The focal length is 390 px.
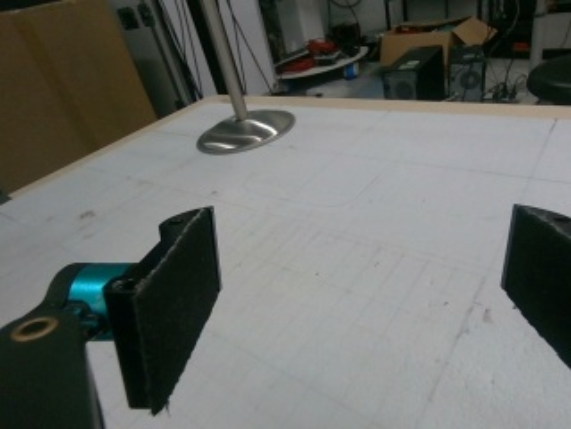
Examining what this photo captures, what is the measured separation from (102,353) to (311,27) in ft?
11.982

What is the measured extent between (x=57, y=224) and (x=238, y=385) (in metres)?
0.347

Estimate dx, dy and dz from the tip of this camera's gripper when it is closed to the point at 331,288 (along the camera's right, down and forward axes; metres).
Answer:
(0.013, 0.046, 0.162)

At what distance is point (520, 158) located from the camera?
350mm

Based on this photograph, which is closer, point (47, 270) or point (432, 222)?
point (432, 222)

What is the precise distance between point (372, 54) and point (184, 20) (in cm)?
229.0

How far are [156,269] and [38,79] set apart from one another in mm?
2063

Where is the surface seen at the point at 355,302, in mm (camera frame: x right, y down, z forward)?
(47, 59, 256)

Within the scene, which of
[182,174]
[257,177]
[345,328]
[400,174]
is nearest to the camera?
[345,328]

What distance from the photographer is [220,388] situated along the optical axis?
0.229 metres

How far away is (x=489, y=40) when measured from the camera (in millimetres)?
2487

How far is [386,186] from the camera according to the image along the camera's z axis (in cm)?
36.6

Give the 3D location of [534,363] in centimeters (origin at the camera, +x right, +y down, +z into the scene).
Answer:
(13.0, 7.8, 19.0)

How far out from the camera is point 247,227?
0.364 m

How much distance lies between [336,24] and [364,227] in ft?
12.246

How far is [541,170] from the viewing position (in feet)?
1.068

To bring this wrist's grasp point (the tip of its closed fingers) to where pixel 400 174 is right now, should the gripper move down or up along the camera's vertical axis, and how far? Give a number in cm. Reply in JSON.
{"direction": "up", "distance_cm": 4.6}

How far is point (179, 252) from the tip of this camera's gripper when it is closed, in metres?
0.050

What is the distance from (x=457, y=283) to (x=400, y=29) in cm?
314.1

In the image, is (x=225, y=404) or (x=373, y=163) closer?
(x=225, y=404)

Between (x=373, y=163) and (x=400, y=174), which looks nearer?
(x=400, y=174)

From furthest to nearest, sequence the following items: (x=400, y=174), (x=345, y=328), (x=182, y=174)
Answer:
(x=182, y=174)
(x=400, y=174)
(x=345, y=328)

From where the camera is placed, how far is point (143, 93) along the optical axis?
2.165 m

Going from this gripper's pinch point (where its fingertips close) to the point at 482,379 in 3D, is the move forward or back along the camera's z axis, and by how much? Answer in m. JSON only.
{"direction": "forward", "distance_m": 0.080}

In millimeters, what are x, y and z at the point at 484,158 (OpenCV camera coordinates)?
(196, -55, 365)

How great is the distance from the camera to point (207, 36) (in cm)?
155.4

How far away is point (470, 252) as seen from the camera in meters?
0.266
